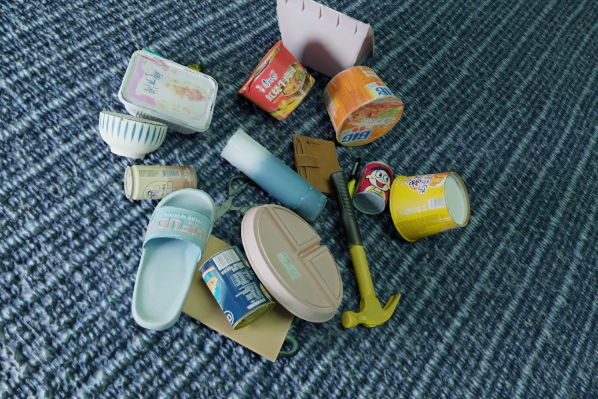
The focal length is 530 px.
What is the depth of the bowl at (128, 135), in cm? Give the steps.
Edge pixels: (98, 122), (165, 138)
True size parallel to the image plane: about 11.7 cm
Size in the image = sqrt((165 - 98)^2 + (138 - 122)^2) = 69 px
Distance = focal length * true size / size in the image = 530 * 11.7 / 69 = 89.9 cm
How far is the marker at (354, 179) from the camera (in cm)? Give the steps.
Edge pixels: (360, 157), (351, 197)
True size parallel to the image plane: about 8.5 cm
Size in the image = sqrt((360 - 351)^2 + (197 - 157)^2) = 41 px
Distance = focal length * true size / size in the image = 530 * 8.5 / 41 = 109.9 cm
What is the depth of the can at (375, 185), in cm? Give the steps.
Edge pixels: (381, 162), (364, 213)
True size parallel to the image plane: about 11.0 cm
Size in the image = sqrt((381 - 364)^2 + (213 - 162)^2) = 54 px
Distance = focal length * true size / size in the image = 530 * 11.0 / 54 = 108.0 cm
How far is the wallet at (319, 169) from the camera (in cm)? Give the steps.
Edge pixels: (328, 140), (328, 196)
True size parallel to the image plane: about 11.4 cm
Size in the image = 196 - 140 = 56 px
Distance = focal length * true size / size in the image = 530 * 11.4 / 56 = 107.9 cm
